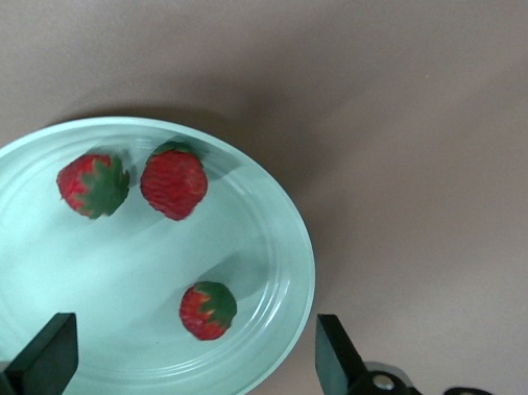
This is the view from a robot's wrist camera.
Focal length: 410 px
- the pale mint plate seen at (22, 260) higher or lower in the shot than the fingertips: Higher.
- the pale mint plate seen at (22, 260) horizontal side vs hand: Left.
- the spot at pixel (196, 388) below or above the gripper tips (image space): Below.
